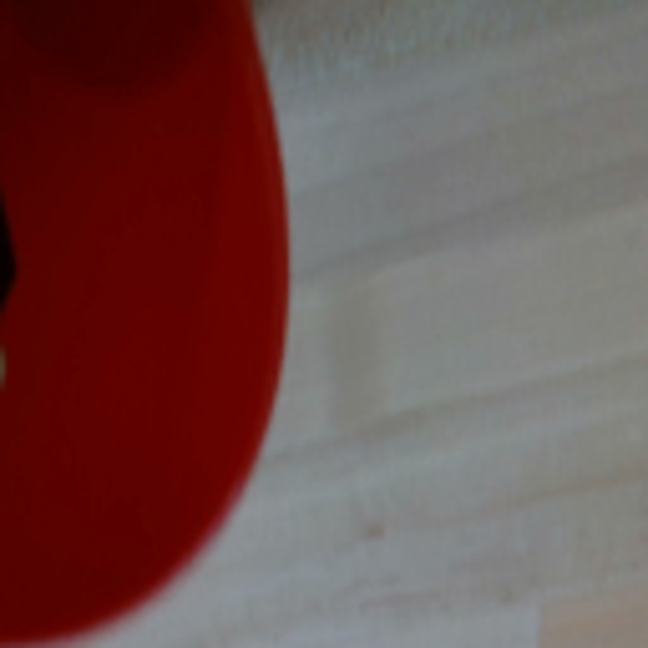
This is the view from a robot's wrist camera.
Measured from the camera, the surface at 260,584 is 8 inches away.
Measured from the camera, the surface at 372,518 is 7 inches away.
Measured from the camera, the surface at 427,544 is 7 inches away.
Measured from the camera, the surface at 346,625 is 8 inches away.
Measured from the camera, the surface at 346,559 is 8 inches away.
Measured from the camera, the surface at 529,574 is 8 inches away.
